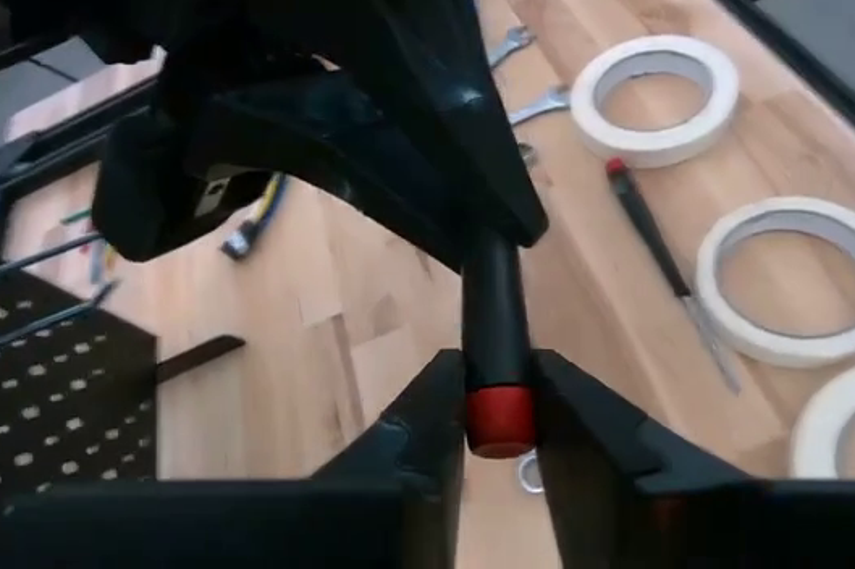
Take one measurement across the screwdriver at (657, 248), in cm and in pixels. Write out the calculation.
True size ≈ 17.1 cm
Endpoints: (610, 160), (736, 393)
Apparent size = √((736 - 610)² + (393 - 160)²) = 265 px
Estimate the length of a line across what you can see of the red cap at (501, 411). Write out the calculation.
True size ≈ 1.3 cm
Endpoints: (501, 387), (501, 458)
Apparent size = 458 - 387 = 71 px
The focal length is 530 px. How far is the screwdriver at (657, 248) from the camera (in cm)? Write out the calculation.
Distance = focal length × true size / apparent size = 530 × 17.1 / 265 = 34.2 cm
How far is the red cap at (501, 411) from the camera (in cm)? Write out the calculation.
Distance = focal length × true size / apparent size = 530 × 1.3 / 71 = 9.7 cm
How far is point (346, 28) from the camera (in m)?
0.100
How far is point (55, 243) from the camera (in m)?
0.529
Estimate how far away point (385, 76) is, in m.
0.105
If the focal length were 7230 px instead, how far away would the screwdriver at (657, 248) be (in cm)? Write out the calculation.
Distance = focal length × true size / apparent size = 7230 × 17.1 / 265 = 466.5 cm
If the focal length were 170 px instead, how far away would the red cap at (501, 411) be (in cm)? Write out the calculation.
Distance = focal length × true size / apparent size = 170 × 1.3 / 71 = 3.1 cm
